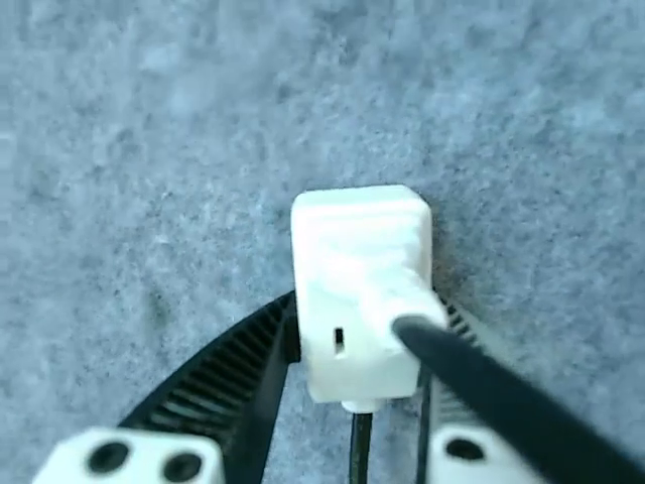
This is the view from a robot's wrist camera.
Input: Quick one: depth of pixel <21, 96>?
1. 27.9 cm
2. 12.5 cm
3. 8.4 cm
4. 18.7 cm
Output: 2
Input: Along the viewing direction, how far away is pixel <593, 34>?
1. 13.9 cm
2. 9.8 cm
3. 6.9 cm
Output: 2
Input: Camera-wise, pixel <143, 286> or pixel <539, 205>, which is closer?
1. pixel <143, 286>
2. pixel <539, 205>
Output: 2
